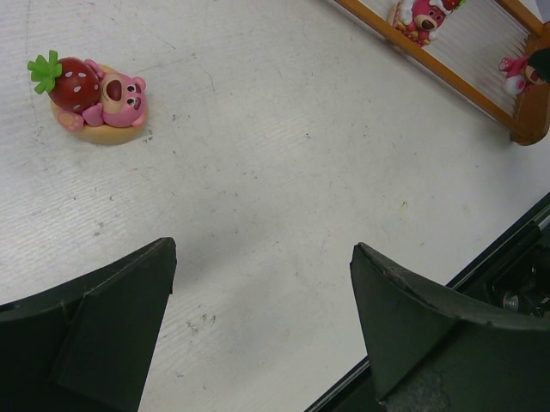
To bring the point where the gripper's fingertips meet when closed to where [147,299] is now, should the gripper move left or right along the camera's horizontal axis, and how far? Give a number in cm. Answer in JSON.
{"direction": "left", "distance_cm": 3.9}

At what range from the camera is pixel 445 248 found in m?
0.383

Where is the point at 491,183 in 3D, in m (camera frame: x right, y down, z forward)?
(0.282, -0.034, 0.431)

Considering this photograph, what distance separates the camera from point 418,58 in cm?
36.7

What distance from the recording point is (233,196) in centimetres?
28.3

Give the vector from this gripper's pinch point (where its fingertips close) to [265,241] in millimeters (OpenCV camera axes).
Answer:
(-2, 10, 141)

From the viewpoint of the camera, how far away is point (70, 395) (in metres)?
0.074

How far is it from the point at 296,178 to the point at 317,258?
7.7 cm

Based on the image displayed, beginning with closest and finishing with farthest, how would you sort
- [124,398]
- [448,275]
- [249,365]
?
[124,398]
[249,365]
[448,275]

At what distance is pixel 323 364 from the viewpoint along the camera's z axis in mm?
303

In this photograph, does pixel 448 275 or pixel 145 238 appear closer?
pixel 145 238

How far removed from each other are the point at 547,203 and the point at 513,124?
0.144m

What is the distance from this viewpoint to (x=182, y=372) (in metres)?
0.252

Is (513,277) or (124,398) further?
(513,277)

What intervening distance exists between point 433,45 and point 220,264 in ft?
1.188

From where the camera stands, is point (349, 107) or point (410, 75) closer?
point (349, 107)

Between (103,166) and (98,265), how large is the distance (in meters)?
0.071

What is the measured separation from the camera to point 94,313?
0.270 feet

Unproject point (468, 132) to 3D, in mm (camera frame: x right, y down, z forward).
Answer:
(246, -97, 421)

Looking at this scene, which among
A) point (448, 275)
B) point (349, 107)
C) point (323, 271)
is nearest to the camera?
point (323, 271)

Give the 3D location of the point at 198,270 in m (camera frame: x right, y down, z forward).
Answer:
(-0.058, 0.048, 0.265)

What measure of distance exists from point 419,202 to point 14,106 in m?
0.373

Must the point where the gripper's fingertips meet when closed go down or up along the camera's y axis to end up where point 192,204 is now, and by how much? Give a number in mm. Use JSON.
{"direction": "up", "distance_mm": 21}

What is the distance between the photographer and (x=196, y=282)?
0.863ft

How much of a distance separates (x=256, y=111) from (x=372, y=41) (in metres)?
0.171

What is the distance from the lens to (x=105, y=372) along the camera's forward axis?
0.088 meters

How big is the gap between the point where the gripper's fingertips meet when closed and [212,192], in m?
0.138
